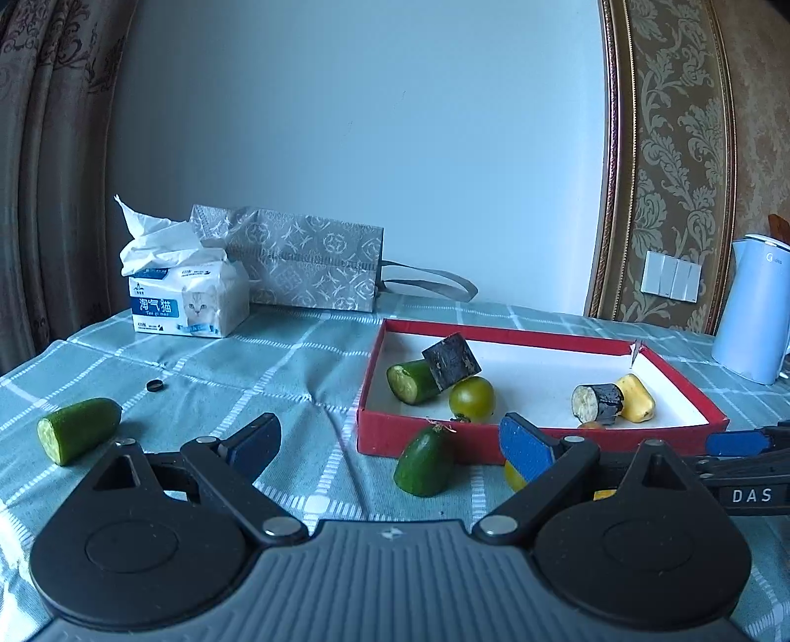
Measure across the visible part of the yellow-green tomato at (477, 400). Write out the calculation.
Actual size ≈ 3.5 cm
Opposite edges: (451, 391), (495, 406)
Size in pixels = √((495 - 451)² + (406 - 391)²) = 46 px
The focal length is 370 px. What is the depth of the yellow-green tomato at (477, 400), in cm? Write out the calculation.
Distance from the camera = focal length · actual size / size in pixels = 370 · 3.5 / 46 = 28.2 cm
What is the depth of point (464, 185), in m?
0.720
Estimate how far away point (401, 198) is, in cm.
74.3
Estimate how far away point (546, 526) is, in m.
0.058
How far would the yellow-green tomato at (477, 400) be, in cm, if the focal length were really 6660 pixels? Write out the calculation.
Distance from the camera = focal length · actual size / size in pixels = 6660 · 3.5 / 46 = 506.7 cm
